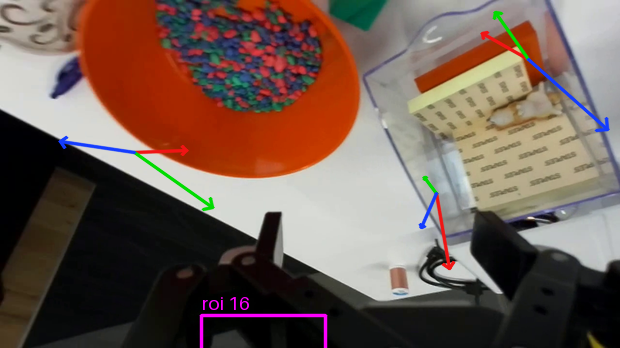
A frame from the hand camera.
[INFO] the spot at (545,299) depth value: 88 mm
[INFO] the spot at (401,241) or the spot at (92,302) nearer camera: The spot at (401,241)
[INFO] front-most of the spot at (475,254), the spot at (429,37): The spot at (475,254)
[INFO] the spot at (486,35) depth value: 262 mm
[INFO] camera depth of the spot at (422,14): 253 mm
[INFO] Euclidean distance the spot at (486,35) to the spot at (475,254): 183 mm
